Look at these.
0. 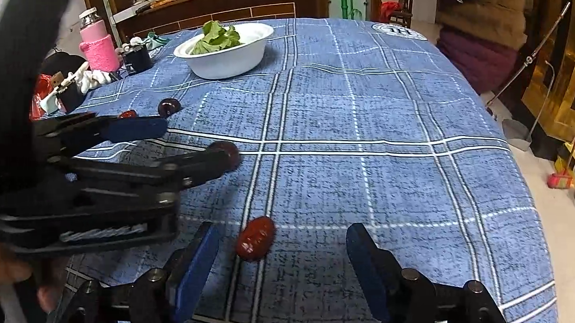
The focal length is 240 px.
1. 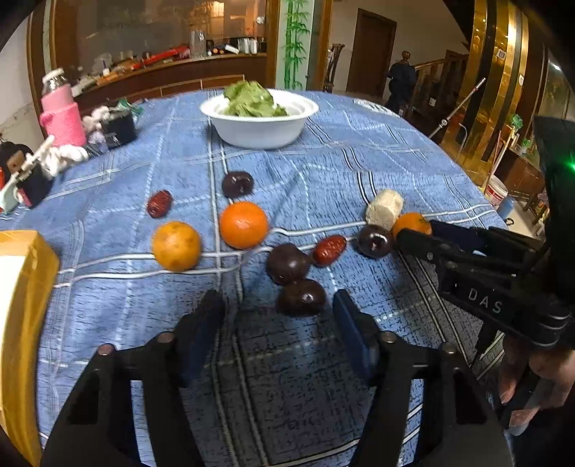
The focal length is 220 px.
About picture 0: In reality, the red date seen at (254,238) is 2.1 cm wide.
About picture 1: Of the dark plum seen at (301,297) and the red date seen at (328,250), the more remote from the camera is the red date.
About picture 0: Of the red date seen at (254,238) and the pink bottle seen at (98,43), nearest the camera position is the red date.
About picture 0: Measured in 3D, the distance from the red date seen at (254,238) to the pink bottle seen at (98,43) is 57.8 cm.
